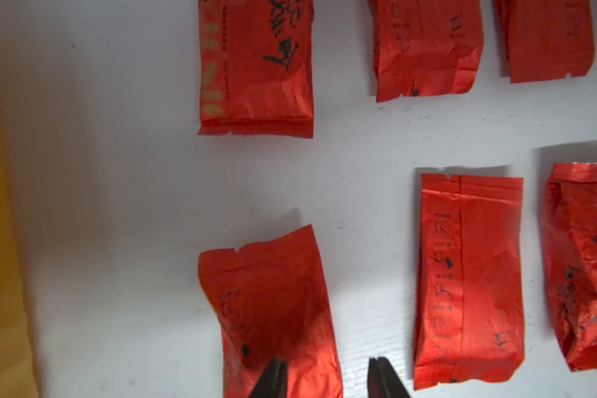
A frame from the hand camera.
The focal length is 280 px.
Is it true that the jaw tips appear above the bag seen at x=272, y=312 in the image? no
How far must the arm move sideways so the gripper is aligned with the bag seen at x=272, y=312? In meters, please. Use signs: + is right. -0.025
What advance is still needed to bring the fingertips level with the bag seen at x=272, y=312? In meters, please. 0.028
